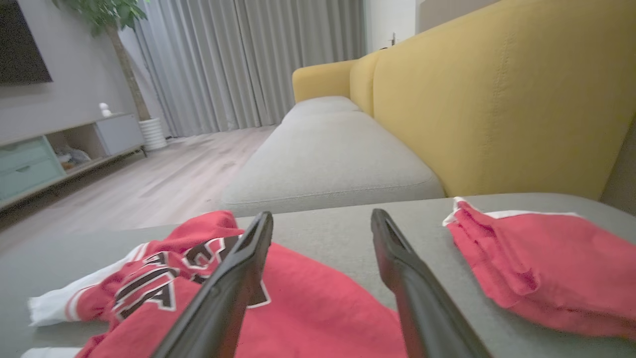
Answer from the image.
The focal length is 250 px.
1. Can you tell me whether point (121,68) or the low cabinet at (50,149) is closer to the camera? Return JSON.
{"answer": "low cabinet at (50,149)"}
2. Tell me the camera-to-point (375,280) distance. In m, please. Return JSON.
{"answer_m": 0.245}
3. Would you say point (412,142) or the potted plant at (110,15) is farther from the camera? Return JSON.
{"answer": "potted plant at (110,15)"}
